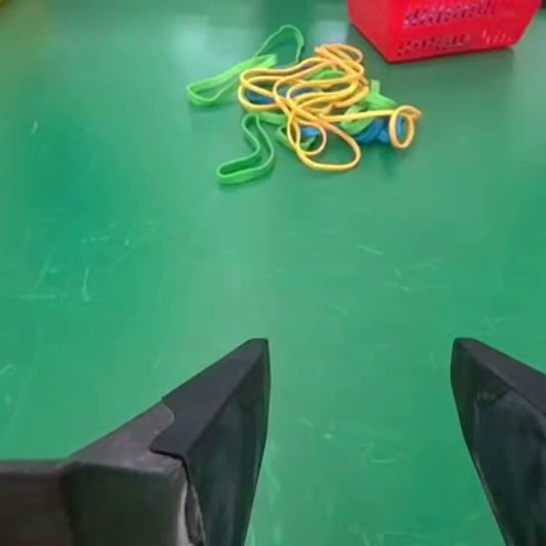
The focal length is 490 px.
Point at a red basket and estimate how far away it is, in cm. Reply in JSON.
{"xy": [417, 29], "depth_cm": 37.8}
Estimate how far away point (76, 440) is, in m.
0.188
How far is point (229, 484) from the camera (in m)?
0.075
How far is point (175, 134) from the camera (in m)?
0.324
